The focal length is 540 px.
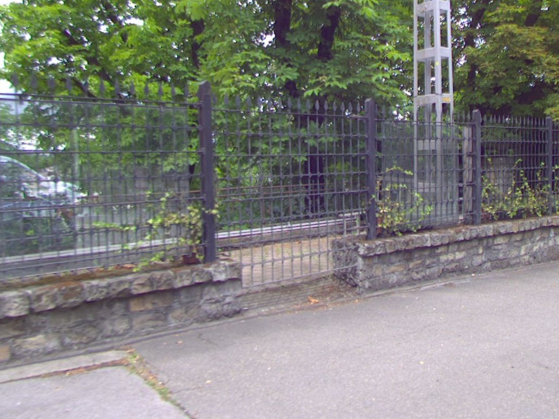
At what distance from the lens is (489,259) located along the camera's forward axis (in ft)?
24.2

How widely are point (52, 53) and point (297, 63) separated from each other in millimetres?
6500

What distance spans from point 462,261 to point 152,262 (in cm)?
426

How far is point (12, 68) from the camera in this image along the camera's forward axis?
1215 cm

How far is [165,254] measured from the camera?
4.66 meters

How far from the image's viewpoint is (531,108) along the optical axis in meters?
11.9

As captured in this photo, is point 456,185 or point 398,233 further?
point 456,185

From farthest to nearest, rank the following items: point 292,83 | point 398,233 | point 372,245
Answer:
point 292,83
point 398,233
point 372,245

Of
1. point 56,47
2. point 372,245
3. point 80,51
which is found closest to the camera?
point 372,245

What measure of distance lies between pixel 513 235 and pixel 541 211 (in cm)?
78

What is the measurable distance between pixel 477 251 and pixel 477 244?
87 millimetres

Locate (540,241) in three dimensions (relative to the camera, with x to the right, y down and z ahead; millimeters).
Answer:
(4052, 475, 8169)

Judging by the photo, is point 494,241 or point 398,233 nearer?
point 398,233

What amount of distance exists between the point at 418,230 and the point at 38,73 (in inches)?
389

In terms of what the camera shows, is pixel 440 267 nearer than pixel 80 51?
Yes

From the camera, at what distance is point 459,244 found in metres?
6.98

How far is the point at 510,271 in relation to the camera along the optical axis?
24.3ft

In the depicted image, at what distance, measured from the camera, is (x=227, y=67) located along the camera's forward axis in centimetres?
950

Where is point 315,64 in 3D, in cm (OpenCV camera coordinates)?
(61, -231, 892)

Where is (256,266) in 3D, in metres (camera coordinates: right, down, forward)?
(-0.27, 0.70, 7.07)

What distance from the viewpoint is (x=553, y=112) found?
30.1 feet

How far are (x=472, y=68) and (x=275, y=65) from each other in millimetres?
5058

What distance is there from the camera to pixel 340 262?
628 cm
